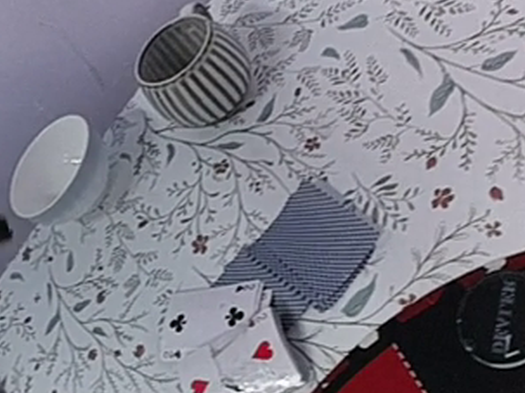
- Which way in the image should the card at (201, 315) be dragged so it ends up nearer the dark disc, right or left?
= right
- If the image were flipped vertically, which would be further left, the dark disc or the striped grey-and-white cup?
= the striped grey-and-white cup
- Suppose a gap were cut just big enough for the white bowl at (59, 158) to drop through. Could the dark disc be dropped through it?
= yes
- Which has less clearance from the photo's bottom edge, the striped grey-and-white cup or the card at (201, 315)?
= the card
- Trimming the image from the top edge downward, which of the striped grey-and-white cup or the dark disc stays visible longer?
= the dark disc
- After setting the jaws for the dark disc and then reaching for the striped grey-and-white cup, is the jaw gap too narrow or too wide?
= too narrow
